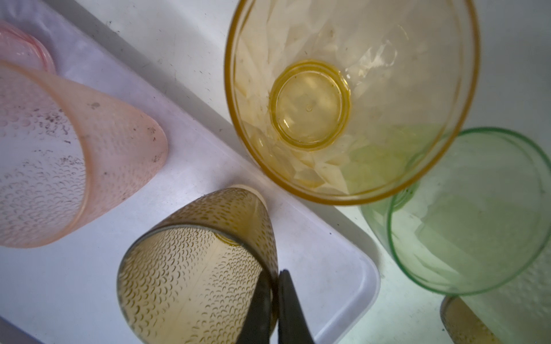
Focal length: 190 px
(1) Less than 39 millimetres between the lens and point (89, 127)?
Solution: No
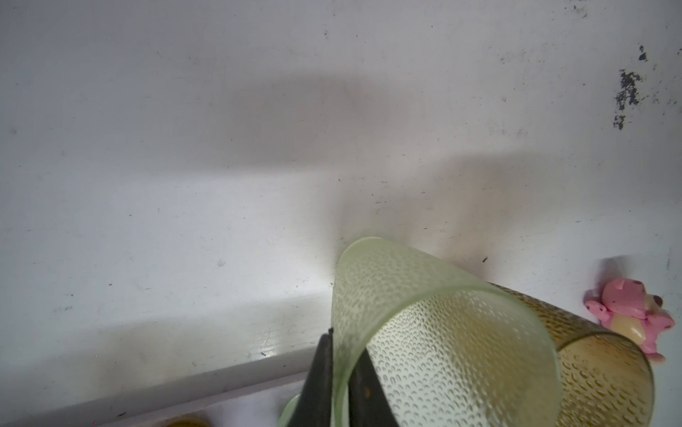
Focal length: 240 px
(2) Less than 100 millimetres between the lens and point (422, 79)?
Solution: No
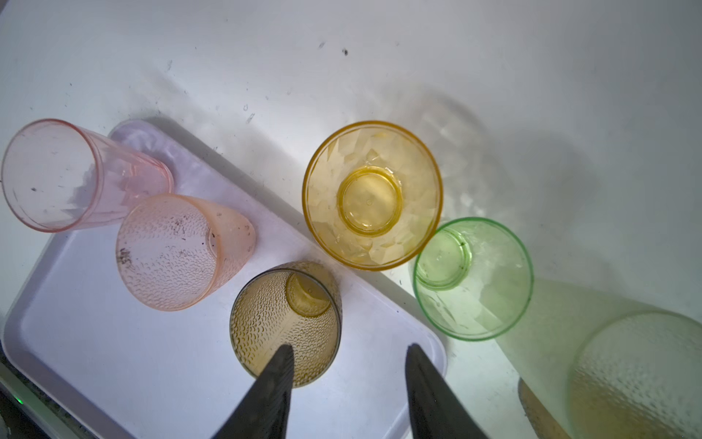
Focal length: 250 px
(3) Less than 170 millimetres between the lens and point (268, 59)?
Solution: No
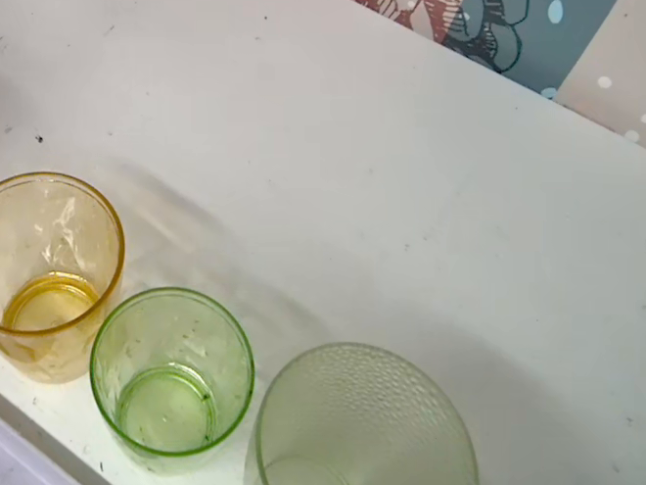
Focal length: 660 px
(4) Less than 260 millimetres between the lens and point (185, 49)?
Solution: No
